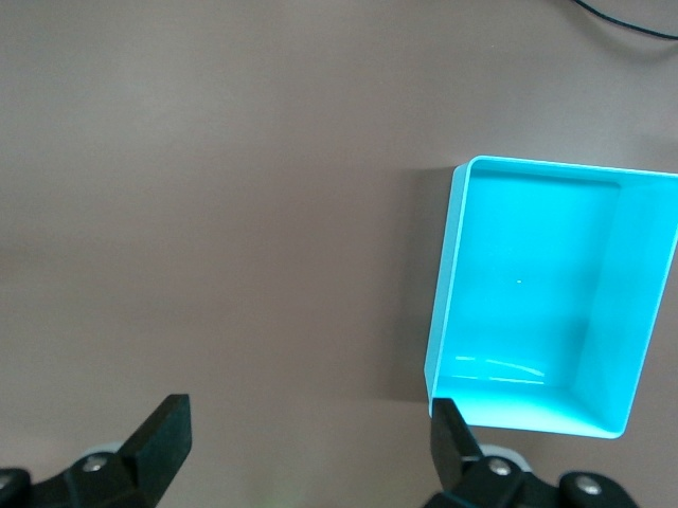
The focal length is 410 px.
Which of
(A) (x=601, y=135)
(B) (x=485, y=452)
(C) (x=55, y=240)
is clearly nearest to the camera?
(A) (x=601, y=135)

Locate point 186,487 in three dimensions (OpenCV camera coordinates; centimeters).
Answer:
(-24.6, 36.9, 64.6)

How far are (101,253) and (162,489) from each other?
529 millimetres

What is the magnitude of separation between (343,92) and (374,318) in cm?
30.5

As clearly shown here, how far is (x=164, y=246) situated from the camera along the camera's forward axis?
22.26 inches

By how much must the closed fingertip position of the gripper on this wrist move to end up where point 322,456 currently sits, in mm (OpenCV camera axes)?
(-18, 250, 464)

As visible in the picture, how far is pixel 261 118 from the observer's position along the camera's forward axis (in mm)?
527

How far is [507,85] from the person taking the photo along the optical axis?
51.2 cm

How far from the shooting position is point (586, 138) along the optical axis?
523 mm

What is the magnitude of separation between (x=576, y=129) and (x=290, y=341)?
1.561ft

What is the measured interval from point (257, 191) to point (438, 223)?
245 millimetres

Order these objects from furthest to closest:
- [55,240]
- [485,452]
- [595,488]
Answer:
[485,452] → [55,240] → [595,488]

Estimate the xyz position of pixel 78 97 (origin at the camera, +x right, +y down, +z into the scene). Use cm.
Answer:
(-34.1, -20.5, 52.7)

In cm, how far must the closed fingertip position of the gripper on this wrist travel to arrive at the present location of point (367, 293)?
41.2

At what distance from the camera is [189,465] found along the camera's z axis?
25.08 inches

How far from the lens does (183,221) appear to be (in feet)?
1.83

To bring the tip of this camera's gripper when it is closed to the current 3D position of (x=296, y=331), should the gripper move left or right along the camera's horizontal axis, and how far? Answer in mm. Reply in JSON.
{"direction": "left", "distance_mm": 54}

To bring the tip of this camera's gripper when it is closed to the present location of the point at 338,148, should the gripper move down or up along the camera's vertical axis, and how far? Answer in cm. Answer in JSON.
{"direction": "up", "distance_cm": 19.9}

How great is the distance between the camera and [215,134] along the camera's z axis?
533 mm

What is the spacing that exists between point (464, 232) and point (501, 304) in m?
0.12

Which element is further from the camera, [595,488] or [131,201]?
[131,201]

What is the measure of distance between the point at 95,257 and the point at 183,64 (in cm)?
29.1

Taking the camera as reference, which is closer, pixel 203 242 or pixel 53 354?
pixel 203 242

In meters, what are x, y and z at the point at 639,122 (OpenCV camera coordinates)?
(0.380, -0.170, 0.517)

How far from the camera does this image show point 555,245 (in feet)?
1.81

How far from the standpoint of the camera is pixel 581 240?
550 millimetres
